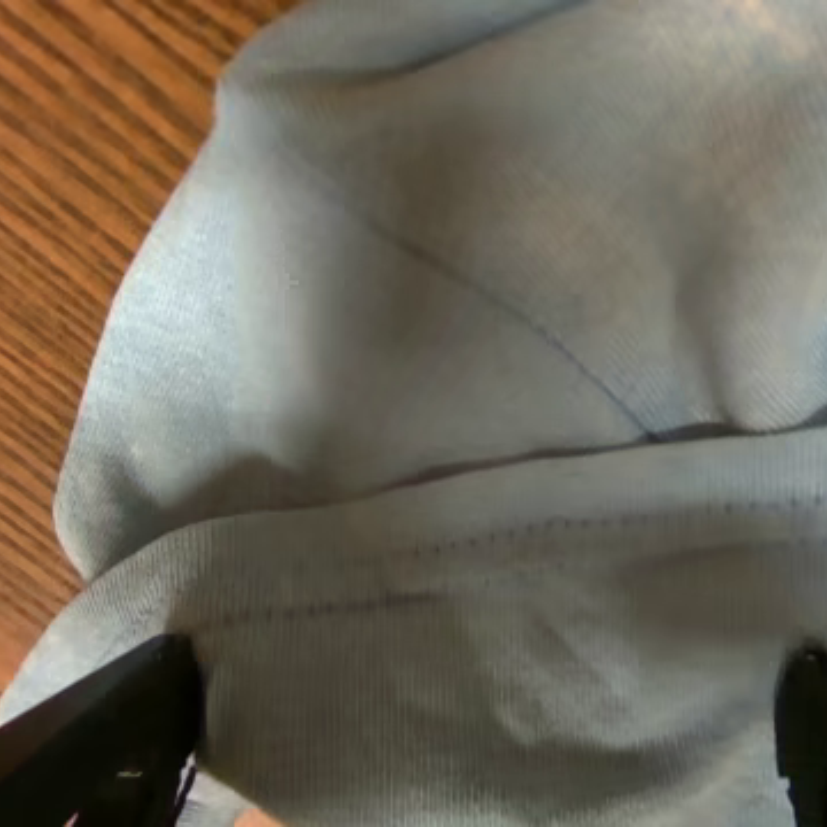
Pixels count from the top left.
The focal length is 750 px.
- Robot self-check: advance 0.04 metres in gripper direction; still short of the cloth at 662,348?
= no
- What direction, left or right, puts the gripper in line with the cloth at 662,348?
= right
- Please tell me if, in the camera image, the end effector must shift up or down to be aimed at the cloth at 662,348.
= up
